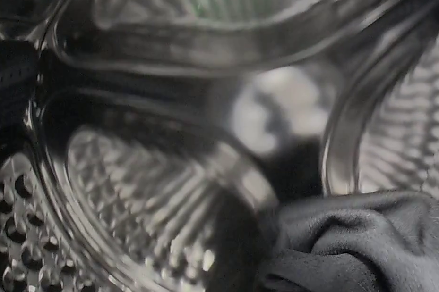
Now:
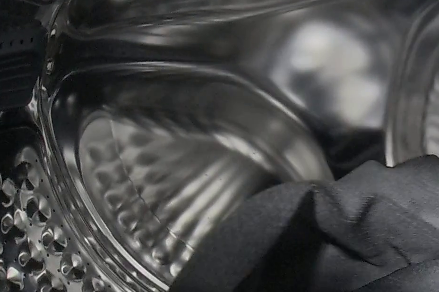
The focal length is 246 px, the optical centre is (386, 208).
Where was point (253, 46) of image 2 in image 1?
[219, 91]
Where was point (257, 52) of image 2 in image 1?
[222, 96]
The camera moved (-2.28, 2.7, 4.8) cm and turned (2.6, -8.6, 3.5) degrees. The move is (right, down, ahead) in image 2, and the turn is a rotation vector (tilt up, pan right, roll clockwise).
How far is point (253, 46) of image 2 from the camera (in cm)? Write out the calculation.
In image 1: (219, 91)
Lens distortion: too large to triangulate
Depth ≈ 12.3 cm
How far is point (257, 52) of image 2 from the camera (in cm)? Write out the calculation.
In image 1: (222, 96)
Lens distortion: too large to triangulate
Depth ≈ 12.5 cm
